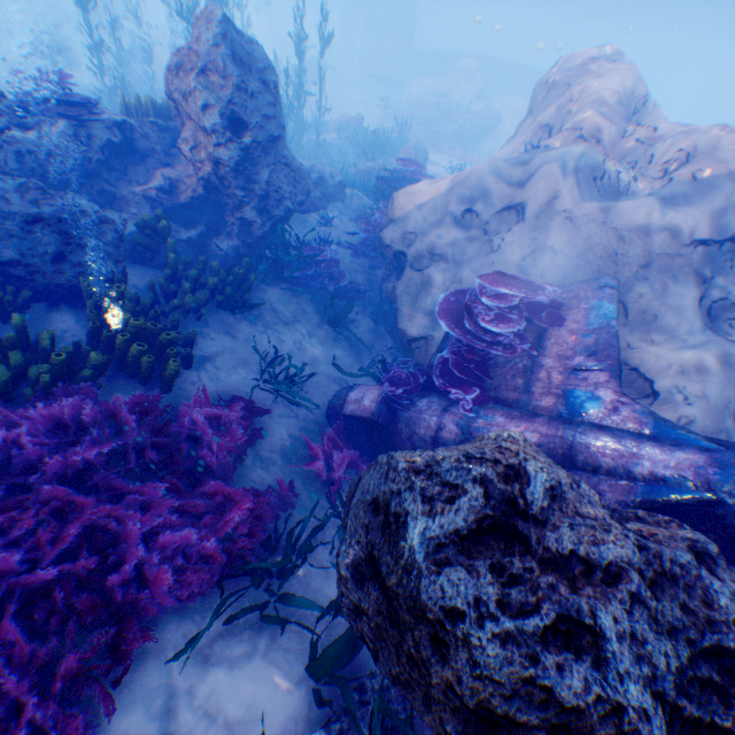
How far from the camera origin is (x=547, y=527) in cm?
220

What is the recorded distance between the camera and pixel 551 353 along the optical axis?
4754 mm

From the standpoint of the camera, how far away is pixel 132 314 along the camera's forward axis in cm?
543

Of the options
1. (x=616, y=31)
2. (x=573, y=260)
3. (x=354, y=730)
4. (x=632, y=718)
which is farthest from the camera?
(x=616, y=31)

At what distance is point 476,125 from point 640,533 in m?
31.9

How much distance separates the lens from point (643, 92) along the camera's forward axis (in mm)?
8766

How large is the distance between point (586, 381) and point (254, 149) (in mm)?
7290

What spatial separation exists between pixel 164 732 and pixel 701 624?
3654mm

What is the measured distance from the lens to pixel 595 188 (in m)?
6.33

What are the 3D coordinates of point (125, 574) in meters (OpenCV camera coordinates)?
(-2.06, 1.77, 3.14)

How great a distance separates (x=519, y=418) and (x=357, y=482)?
7.67ft

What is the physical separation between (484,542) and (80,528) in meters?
3.29

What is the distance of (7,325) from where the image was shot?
16.7ft

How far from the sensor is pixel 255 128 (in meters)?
7.26

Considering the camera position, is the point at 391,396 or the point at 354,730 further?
the point at 391,396

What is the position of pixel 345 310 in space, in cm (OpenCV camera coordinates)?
(-48, -122, 789)

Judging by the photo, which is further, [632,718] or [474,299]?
[474,299]

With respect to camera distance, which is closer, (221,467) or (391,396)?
(221,467)

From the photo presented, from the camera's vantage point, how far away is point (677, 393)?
4.84 m

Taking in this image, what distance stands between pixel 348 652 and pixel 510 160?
323 inches

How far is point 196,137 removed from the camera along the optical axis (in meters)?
7.20

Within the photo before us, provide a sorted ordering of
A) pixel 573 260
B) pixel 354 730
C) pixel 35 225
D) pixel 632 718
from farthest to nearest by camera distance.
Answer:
pixel 573 260
pixel 35 225
pixel 354 730
pixel 632 718

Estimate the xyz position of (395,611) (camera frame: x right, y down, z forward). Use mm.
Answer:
(167, 1447, 2180)
